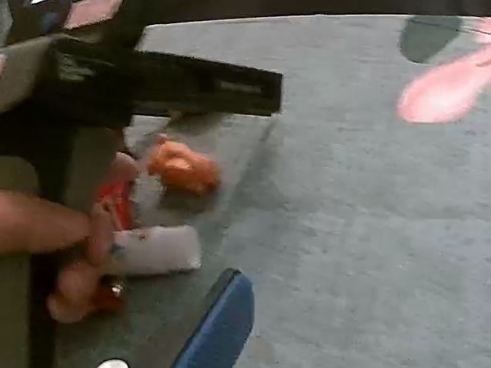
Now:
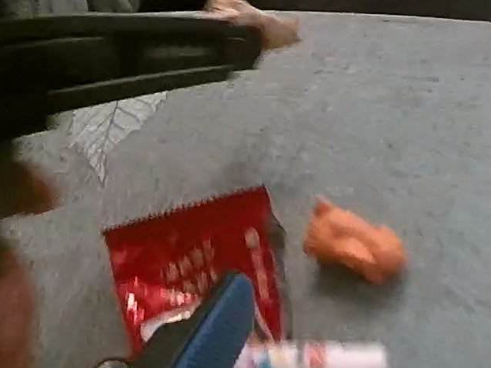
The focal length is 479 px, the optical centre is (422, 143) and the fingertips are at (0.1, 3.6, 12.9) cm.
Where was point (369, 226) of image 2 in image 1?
[193, 151]
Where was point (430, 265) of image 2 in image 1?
[240, 180]
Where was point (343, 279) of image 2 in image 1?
[178, 196]
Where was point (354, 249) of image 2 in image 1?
[180, 164]
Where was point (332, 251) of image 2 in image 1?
[164, 167]
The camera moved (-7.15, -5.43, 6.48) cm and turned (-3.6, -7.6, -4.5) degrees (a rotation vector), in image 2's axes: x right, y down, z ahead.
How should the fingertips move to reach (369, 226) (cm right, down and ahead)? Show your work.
Match in image 1: (193, 151)
Lens distortion: noticeable, but triangulation still works here
Without the rotation = (193, 151) rotated by (3.6, 7.6, 4.5) degrees = (268, 107)
Shift in y = 107 - 226 = -119 px
Pixels from centre = 107 - 143 = -36 px
Depth = (focal length * move down - pixels from centre * move ahead) / shift = (479 * (-5.43) - (-36) * 6.48) / (-119) = (-2600.97 - (-233.28)) / (-119) = -2367.69 / (-119) = 19.9 cm
Right of the camera = (x - centre x) * depth / focal length = (369 - 422) * 19.9 / 479 = -2.2 cm
Down from the camera = (y - centre y) * depth / focal length = (226 - 143) * 19.9 / 479 = 3.4 cm
Offset = (right, down, depth) - fingertips = (-2.2, 3.4, 19.9) - (0.1, 3.6, 12.9) = (-2.3, -0.2, 7.0) cm
Between the fingers? no
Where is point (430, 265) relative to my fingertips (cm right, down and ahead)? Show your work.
Match in image 1: (240, 180)
Lens distortion: noticeable, but triangulation still works here
Without the rotation = (240, 180) rotated by (3.6, 7.6, 4.5) degrees = (309, 138)
Shift in y = 138 - 265 = -127 px
Pixels from centre = 138 - 143 = -5 px
Depth = (focal length * move down - pixels from centre * move ahead) / shift = (479 * (-5.43) - (-5) * 6.48) / (-127) = (-2600.97 - (-32.4)) / (-127) = -2568.57 / (-127) = 20.2 cm
Right of the camera = (x - centre x) * depth / focal length = (430 - 422) * 20.2 / 479 = 0.3 cm
Down from the camera = (y - centre y) * depth / focal length = (265 - 143) * 20.2 / 479 = 5.1 cm
Offset = (right, down, depth) - fingertips = (0.3, 5.1, 20.2) - (0.1, 3.6, 12.9) = (0.2, 1.5, 7.3) cm
Between the fingers? no
